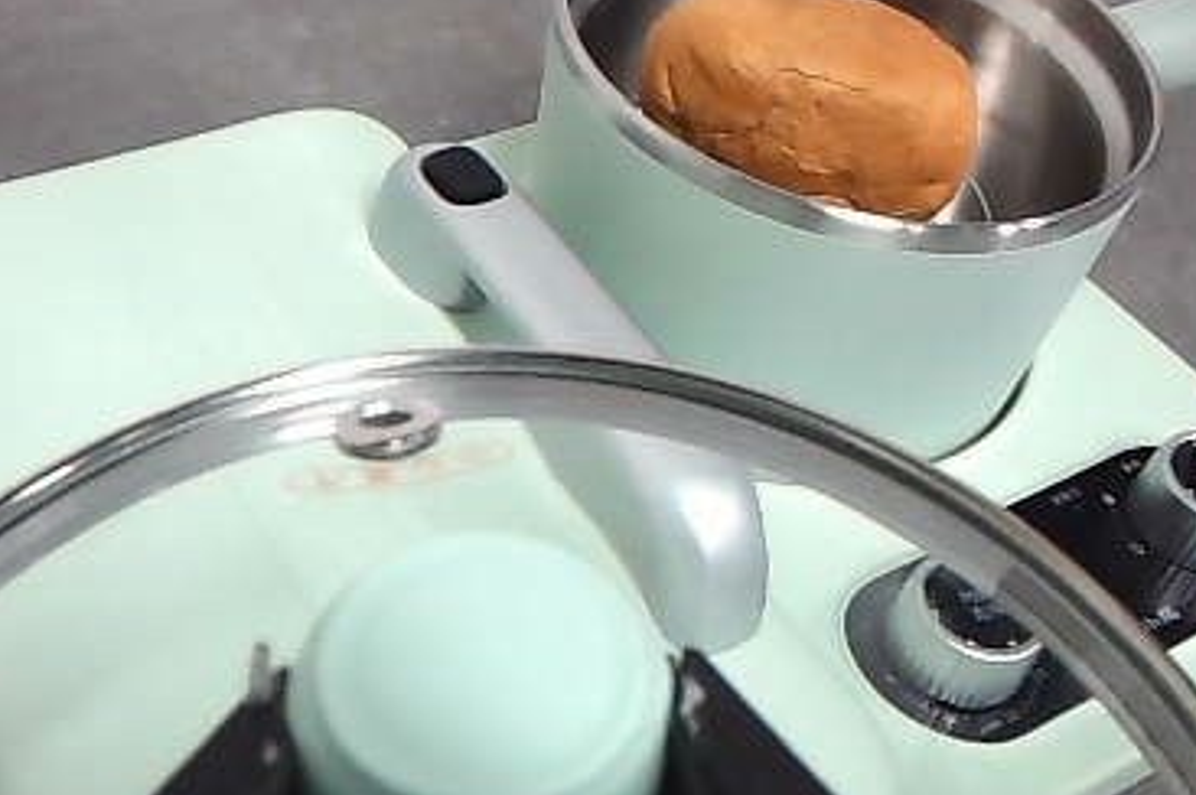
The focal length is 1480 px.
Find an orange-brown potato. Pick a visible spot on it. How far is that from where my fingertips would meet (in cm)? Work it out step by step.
Where the fingertips would meet: at (496, 712), depth ≈ 12.3 cm
Orange-brown potato: at (813, 89), depth ≈ 39.0 cm
Forward = object depth - fingertip depth = 39.0 - 12.3 = 26.7 cm
Right of the fingertips ≈ 8.6 cm
Down from the fingertips ≈ -10.0 cm
Straight-line distance = √(forward² + right² + down²) = √(26.7² + 8.6² + (-10.0)²) = 29.8 cm
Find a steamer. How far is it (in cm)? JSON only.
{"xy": [787, 311], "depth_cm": 34.9}
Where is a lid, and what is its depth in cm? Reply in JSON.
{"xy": [395, 428], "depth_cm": 19.8}
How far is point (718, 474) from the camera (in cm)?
29.4
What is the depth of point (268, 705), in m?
0.112
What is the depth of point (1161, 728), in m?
0.159
